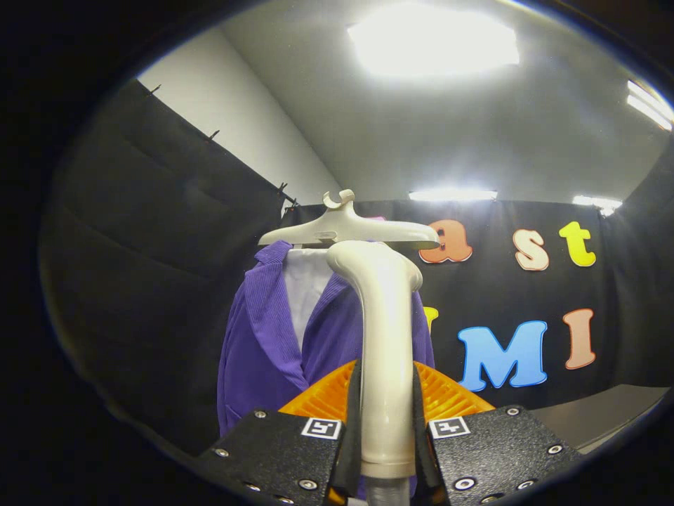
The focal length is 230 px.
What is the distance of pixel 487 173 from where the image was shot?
2.286 m

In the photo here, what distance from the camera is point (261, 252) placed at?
0.424 m

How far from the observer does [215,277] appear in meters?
0.899

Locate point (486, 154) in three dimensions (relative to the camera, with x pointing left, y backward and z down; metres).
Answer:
(-1.619, -1.999, -1.336)

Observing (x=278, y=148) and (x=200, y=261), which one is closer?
(x=200, y=261)

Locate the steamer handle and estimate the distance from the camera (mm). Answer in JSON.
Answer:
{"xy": [385, 351], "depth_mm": 111}

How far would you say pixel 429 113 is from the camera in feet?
5.587

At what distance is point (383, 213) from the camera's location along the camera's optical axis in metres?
1.129

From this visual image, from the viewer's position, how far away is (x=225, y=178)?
998 mm

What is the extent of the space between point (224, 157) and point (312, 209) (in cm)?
65.9

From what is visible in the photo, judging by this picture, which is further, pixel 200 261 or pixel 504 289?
pixel 200 261

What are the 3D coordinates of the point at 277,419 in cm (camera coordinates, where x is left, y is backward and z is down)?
(2.7, -6.1, 6.8)

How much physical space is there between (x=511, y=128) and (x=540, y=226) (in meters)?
1.705

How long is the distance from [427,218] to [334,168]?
2283mm

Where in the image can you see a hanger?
(349, 228)

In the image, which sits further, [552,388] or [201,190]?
[201,190]

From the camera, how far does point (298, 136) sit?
7.273ft

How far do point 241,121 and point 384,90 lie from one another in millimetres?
1251

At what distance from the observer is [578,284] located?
1.707 ft
